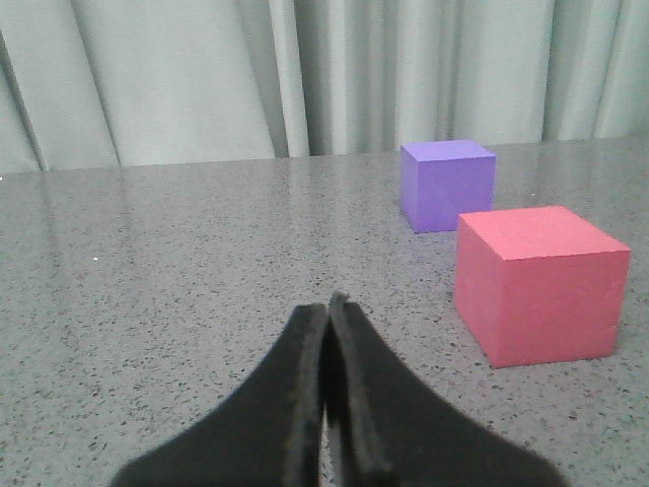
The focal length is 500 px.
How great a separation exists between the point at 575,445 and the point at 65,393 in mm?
227

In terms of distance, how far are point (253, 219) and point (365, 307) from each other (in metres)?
0.179

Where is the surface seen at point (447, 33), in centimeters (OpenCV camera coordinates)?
(15.7, -24.0, 64.4)

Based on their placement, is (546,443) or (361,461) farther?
(546,443)

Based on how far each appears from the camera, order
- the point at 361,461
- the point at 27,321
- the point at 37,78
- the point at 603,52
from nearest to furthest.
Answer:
the point at 361,461 → the point at 27,321 → the point at 37,78 → the point at 603,52

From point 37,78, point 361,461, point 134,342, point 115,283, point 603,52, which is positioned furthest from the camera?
point 603,52

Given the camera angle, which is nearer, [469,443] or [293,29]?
[469,443]

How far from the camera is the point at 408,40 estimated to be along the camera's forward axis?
617 millimetres

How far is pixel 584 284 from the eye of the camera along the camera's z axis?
8.95 inches

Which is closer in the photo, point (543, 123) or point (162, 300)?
point (162, 300)

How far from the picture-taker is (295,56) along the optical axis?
0.611 meters

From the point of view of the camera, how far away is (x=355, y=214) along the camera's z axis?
0.442 m

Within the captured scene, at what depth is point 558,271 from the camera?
22.4 centimetres

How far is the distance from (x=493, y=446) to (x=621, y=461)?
0.167 metres

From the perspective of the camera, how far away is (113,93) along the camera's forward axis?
61.1 centimetres

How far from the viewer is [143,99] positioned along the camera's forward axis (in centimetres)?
61.4

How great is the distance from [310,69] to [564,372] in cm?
49.8

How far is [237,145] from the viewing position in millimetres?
638

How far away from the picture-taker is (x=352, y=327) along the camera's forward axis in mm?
103

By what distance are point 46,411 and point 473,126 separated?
0.591 metres

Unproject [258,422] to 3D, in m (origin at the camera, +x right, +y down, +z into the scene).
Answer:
(-0.009, 0.027, 0.068)

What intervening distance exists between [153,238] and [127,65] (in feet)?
0.948

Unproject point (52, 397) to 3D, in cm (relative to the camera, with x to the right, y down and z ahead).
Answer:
(-13.0, 8.4, 23.9)
